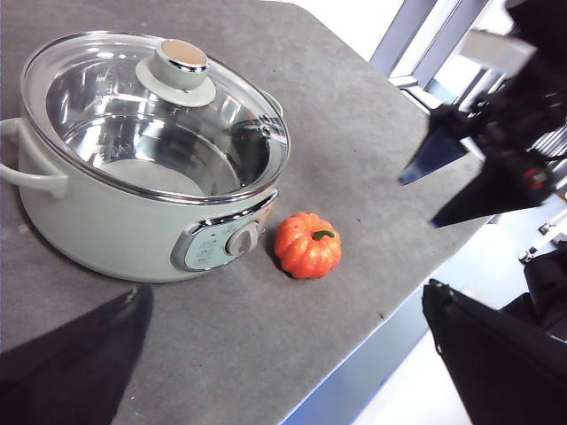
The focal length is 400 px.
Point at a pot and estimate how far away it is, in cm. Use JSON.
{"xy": [133, 212], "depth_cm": 31.4}
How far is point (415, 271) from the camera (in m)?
0.583
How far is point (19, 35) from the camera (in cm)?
58.6
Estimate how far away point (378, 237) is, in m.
0.602
